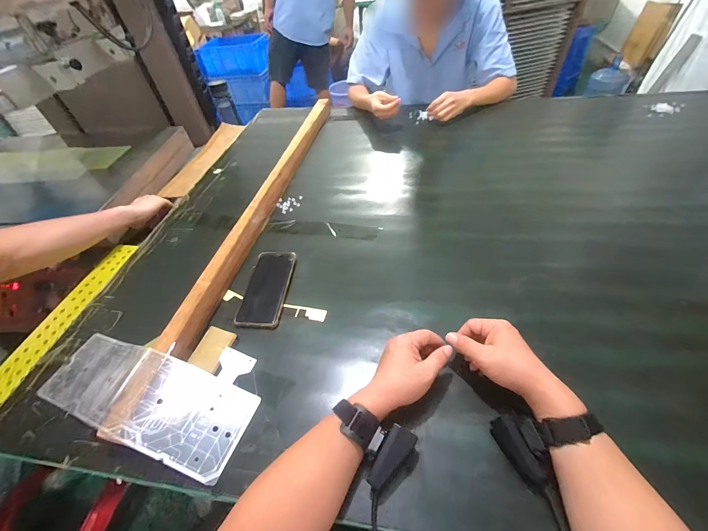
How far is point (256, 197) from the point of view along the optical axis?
71.5cm

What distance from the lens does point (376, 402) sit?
364 millimetres

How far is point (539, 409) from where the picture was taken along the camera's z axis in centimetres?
34.8

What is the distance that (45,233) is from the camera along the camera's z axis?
1.921 ft

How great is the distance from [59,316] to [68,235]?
163 millimetres

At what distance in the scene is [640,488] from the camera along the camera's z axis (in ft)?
0.933

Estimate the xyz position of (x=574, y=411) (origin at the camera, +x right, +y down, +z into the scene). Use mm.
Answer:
(238, 157, 331)

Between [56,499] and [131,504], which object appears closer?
[56,499]

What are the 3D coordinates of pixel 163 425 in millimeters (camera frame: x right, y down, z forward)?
(-248, 208, 400)

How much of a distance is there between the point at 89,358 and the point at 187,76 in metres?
1.083

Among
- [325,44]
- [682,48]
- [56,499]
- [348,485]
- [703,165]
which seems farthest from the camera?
[325,44]

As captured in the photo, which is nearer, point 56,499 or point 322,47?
point 56,499

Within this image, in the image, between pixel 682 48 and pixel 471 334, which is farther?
pixel 682 48

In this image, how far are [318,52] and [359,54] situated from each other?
1.434m

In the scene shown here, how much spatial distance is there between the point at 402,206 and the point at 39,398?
2.359 ft

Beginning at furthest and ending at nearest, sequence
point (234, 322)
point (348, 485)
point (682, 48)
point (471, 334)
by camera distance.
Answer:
1. point (682, 48)
2. point (234, 322)
3. point (471, 334)
4. point (348, 485)

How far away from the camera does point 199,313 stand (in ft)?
1.678

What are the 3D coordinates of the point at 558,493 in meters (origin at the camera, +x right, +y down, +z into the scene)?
(0.215, 0.241, 0.324)

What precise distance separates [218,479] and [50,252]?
1.889 ft

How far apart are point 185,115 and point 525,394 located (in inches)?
56.96

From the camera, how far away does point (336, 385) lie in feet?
1.486

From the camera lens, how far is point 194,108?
1226mm

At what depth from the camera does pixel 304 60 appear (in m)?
2.206
